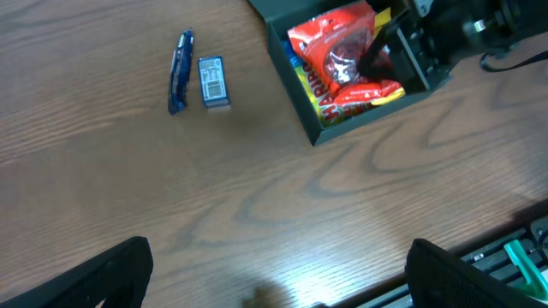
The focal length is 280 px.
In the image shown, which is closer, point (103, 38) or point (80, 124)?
point (80, 124)

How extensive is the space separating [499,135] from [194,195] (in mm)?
489

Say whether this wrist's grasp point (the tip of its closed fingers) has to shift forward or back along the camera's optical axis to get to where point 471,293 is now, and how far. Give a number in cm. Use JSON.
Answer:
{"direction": "back", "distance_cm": 3.2}

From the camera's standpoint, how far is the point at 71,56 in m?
0.472

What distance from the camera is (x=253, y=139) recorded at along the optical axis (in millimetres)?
439

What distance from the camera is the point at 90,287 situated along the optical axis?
0.067 m

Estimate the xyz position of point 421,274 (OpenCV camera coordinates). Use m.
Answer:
(0.045, 0.037, 0.085)

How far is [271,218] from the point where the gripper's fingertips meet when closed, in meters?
0.324

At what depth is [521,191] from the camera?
420 mm

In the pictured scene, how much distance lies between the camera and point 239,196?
421mm

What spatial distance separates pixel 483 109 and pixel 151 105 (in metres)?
0.541

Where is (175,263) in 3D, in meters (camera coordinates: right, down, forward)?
(-0.145, 0.158, 0.401)

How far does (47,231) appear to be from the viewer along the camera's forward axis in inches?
16.20

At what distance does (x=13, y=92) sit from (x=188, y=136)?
309mm

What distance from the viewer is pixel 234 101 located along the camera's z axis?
45.3 cm

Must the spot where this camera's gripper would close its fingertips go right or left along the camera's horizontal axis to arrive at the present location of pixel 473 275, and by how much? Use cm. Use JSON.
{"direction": "right", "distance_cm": 4.8}

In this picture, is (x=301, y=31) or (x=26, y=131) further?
(x=26, y=131)

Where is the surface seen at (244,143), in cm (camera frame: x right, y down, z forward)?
(-4.9, -1.7, 43.8)

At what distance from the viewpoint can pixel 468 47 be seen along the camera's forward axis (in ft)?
0.698

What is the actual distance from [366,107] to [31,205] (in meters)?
0.523

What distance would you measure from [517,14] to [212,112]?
374mm

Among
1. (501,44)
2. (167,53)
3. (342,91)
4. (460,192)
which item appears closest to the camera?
(501,44)

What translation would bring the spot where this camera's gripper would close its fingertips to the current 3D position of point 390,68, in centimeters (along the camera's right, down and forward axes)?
(11.8, -12.1, 18.8)

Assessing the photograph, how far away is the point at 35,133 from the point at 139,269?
1.637 feet

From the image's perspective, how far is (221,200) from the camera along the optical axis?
0.419m

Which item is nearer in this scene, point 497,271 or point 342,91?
point 342,91

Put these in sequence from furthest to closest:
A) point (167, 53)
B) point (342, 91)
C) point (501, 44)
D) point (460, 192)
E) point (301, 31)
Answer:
point (167, 53)
point (460, 192)
point (301, 31)
point (342, 91)
point (501, 44)
